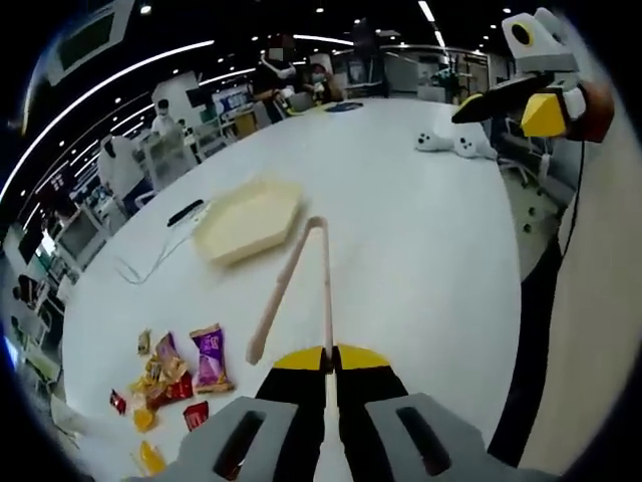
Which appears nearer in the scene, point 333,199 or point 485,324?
point 485,324

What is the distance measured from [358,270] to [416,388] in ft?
0.489

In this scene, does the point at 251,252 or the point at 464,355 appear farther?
the point at 251,252

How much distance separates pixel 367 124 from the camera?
2.488 ft

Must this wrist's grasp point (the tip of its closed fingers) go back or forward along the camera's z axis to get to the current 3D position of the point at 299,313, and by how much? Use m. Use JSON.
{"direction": "forward", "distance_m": 0.099}

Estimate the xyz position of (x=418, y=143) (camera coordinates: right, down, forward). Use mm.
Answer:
(243, -267, 468)

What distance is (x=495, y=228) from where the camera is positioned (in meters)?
0.251

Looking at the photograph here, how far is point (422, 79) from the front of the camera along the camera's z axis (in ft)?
11.549

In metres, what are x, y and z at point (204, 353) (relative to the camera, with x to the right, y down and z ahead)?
(-0.128, 0.113, 0.177)

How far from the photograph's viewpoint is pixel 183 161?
1405 mm

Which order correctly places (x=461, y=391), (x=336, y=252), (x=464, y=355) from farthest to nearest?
(x=336, y=252), (x=464, y=355), (x=461, y=391)

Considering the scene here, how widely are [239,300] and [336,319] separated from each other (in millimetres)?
127

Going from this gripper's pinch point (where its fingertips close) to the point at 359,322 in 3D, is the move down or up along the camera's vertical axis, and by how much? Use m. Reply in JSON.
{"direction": "down", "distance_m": 0.027}

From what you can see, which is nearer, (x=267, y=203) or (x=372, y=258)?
(x=372, y=258)

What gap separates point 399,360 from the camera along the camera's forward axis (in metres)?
0.166

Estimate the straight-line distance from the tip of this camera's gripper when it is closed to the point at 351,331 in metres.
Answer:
0.086

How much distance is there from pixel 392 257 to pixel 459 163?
0.359m

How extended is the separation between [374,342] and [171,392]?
0.238 meters

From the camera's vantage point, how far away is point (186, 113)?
3.528m

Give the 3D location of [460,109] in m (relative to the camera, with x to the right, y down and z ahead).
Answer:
(0.133, -0.133, 0.144)

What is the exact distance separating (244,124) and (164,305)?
4684 mm

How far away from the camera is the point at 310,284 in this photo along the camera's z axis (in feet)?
0.820

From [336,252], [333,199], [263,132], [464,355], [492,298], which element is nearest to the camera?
[464,355]

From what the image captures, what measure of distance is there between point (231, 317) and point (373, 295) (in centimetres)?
17.1

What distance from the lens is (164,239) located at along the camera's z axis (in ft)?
1.339

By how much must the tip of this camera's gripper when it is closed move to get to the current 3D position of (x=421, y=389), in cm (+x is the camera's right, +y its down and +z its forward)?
(8.7, 7.5, 1.7)

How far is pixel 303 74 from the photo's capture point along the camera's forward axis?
126.0 cm
